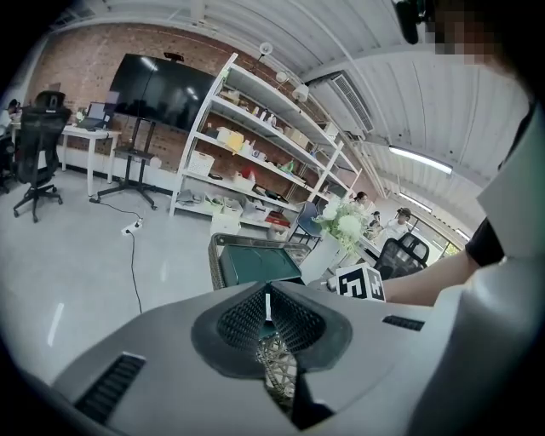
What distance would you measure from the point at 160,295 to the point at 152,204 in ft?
3.650

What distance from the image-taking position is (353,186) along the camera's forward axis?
363.4 centimetres

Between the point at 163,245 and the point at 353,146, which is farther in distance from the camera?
the point at 353,146

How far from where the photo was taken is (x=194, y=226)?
58.48 inches

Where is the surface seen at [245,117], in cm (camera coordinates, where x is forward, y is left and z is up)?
(129.9, 28.1, 119.6)

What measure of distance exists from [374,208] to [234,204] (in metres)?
5.478

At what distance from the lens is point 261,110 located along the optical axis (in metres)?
1.641

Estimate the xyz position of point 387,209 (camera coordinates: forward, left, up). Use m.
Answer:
(4.208, -4.859, 0.322)

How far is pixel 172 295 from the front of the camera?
2.388 feet

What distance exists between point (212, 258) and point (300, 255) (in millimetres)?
480

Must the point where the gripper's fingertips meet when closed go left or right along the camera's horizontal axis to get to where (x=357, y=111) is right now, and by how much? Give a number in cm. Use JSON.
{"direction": "right", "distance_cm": 144.6}

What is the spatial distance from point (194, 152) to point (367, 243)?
8.747 ft

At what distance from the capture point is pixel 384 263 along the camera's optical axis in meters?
0.921

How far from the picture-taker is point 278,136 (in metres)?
1.437

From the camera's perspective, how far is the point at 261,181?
2.296 m

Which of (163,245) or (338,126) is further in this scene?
(338,126)

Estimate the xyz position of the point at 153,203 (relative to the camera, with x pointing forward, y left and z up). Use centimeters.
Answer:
(125.4, 140.9, 16.8)

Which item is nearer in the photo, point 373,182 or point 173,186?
point 173,186

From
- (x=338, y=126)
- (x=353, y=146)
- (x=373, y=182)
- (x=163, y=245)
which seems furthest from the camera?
(x=373, y=182)

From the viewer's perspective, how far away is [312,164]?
215.8cm

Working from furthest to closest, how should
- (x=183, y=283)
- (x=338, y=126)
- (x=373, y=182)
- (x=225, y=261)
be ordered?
1. (x=373, y=182)
2. (x=338, y=126)
3. (x=183, y=283)
4. (x=225, y=261)

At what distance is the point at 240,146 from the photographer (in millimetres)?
1286

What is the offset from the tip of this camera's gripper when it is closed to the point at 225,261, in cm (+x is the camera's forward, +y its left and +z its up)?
(25.6, 14.1, -8.0)

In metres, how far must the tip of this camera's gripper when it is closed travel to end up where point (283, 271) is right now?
0.319

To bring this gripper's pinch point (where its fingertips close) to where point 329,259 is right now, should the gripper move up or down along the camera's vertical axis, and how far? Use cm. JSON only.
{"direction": "down", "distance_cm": 9.3}

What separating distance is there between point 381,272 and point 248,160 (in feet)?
7.537

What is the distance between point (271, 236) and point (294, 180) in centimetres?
92.8
